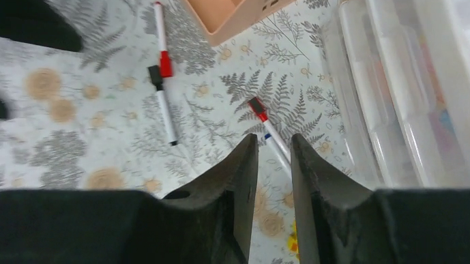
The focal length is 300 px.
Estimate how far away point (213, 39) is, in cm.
37.6
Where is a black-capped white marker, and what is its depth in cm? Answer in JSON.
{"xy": [153, 69], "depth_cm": 37.0}
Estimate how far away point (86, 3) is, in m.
0.384
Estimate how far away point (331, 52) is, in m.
0.399
